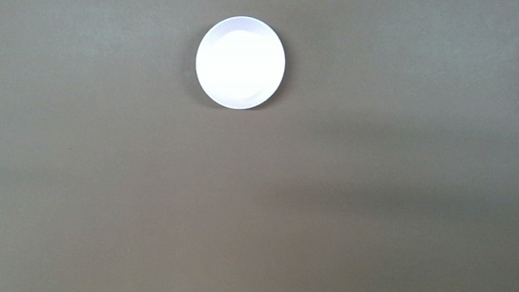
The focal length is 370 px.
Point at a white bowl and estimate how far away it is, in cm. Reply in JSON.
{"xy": [239, 63], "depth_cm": 53.3}
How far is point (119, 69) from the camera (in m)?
0.56
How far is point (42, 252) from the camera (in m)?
0.66
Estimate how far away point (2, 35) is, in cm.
55.8
